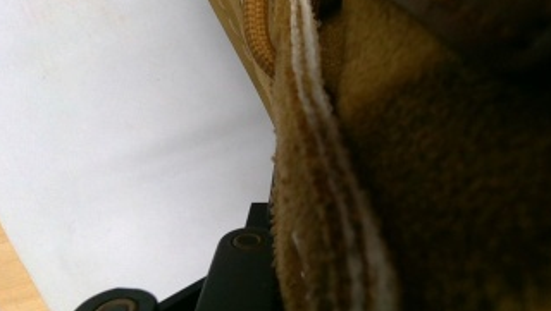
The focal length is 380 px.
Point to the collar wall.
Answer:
(345, 219)

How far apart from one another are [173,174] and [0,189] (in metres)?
0.09

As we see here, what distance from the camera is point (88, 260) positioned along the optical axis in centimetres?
19.7

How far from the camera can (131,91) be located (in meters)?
0.18

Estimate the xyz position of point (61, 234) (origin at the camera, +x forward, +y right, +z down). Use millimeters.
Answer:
(196, -108, 40)

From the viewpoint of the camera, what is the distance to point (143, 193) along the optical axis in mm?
188

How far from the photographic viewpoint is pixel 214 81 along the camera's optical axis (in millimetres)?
174

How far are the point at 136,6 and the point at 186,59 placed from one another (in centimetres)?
3.1

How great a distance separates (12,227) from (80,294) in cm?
4.7

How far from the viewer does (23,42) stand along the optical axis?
0.18 meters

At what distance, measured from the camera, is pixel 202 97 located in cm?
17.6

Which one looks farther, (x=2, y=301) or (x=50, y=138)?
(x=2, y=301)

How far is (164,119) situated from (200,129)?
17mm

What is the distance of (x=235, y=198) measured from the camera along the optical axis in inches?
7.29

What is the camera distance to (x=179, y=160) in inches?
7.22

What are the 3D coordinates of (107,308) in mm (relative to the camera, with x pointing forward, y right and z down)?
(68, -30, 27)

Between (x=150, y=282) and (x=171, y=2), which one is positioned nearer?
(x=171, y=2)
